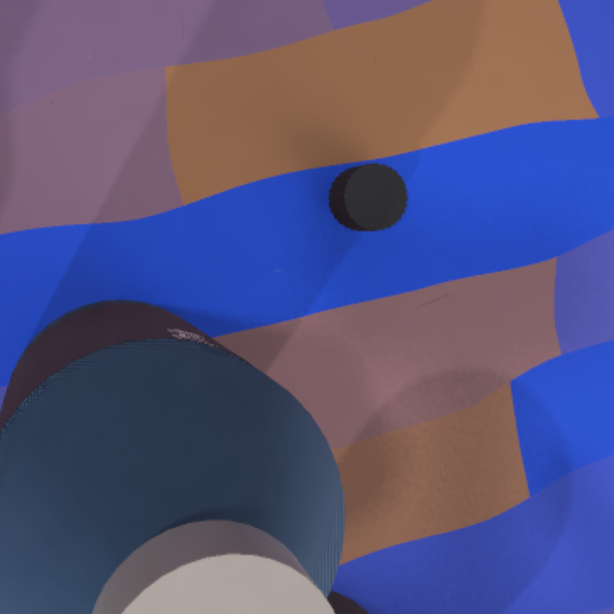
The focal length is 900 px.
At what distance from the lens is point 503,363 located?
0.308 m

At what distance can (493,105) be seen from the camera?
300mm

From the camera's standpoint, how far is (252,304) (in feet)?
0.928

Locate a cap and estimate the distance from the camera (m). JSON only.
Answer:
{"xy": [368, 198], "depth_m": 0.273}

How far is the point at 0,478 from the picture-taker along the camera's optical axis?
0.146 meters

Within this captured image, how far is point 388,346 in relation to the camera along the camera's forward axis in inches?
11.67

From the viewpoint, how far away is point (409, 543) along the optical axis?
0.304 meters

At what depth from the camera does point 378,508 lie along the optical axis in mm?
300

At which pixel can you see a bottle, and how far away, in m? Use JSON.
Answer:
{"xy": [130, 476], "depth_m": 0.131}

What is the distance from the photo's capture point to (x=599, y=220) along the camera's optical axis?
31.4cm

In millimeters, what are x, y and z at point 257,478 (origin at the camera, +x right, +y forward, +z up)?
(-7, 136, -26)
